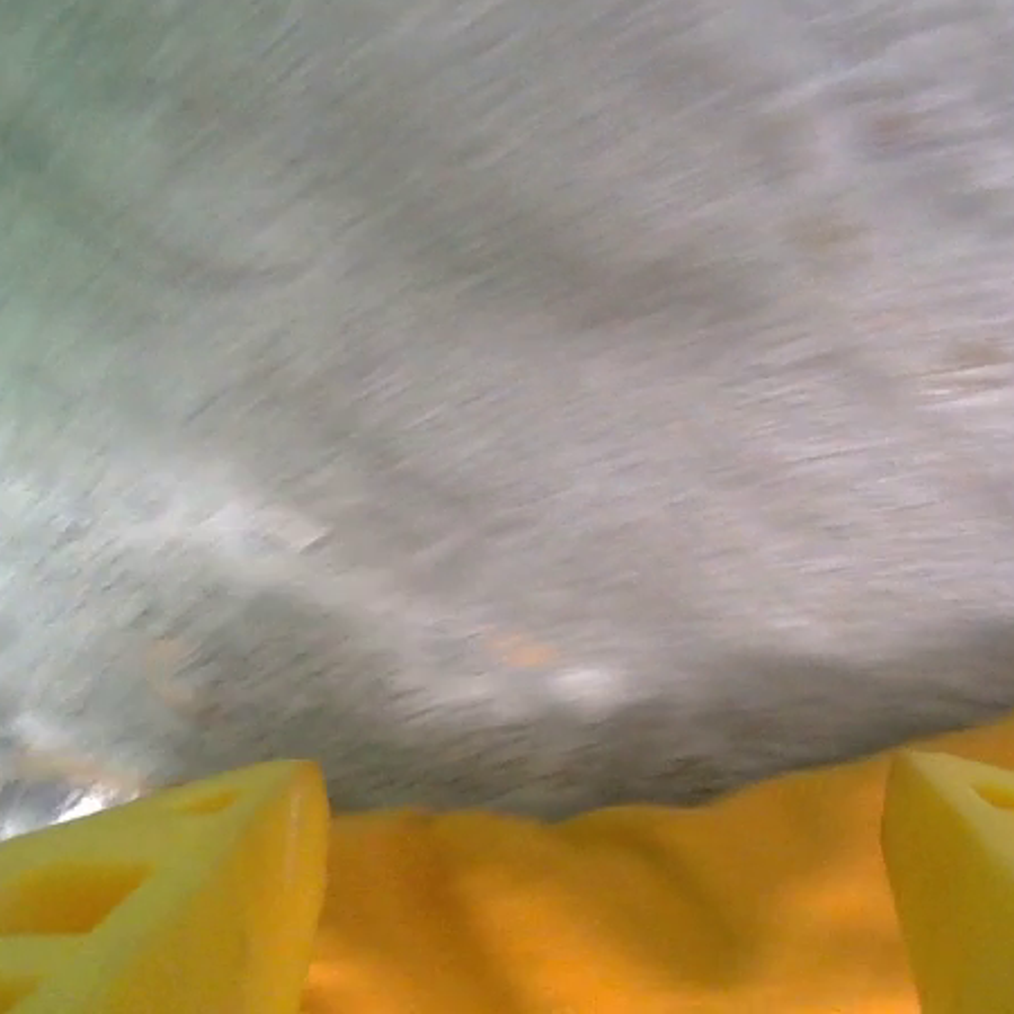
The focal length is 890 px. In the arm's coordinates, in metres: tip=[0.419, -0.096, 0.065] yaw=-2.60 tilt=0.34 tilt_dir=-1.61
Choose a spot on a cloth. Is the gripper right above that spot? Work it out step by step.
Cloth: pixel (742, 902)
Going straight down, the gripper lands at: (542, 643)
Error right in the image ≈ 0.029 m
Error up in the image ≈ -0.039 m
Image right, in the arm's axes = (cos(yaw), sin(yaw)) = (cos(-2.60), sin(-2.60)) = (-0.857, -0.516)
Image up, in the arm's axes = (-sin(yaw), cos(yaw)) = (0.516, -0.857)
Move = error right * image right + error up * image up = 0.029 * (-0.857, -0.516) + (-0.039) * (0.516, -0.857) = (-0.045, 0.018) m
Goal = tip + move = (0.419, -0.096) + (-0.045, 0.018) = (0.374, -0.078) m
Length of the move = sqrt((-0.045)^2 + 0.018^2) = 0.048 m
Lined up (within 0.02 m)? 0.048 >= 0.02, so no
